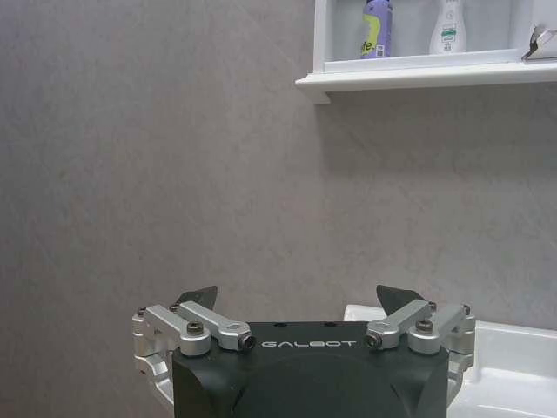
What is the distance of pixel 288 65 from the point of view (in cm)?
63.1

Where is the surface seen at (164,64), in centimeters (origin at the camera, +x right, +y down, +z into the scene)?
(-24.2, -31.3, 71.0)

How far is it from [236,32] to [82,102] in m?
0.41

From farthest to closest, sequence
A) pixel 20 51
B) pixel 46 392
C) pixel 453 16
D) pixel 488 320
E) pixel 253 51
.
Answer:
pixel 46 392, pixel 20 51, pixel 253 51, pixel 488 320, pixel 453 16

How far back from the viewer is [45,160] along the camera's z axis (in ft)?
2.75

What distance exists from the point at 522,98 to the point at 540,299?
0.32 meters

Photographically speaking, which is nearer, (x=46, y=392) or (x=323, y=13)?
(x=323, y=13)

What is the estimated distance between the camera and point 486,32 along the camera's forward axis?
52.5 centimetres

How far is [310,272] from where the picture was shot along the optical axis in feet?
2.15

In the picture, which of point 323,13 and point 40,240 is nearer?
point 323,13

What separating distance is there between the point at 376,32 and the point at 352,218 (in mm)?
301

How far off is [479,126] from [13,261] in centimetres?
113.7

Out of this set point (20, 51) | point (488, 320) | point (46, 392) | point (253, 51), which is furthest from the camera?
point (46, 392)

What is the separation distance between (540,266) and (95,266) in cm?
91.4

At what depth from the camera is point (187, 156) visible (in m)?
0.72

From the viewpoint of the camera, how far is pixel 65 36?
2.554 ft

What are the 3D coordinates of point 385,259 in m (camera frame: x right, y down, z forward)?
(0.188, 0.083, 0.609)

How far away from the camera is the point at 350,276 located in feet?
2.08

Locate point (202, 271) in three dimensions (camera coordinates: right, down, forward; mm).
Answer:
(-167, 124, 736)

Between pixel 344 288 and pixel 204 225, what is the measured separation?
1.031ft

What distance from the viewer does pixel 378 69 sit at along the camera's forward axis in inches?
19.03

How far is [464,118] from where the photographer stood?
1.786ft

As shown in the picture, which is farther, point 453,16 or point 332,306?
point 332,306
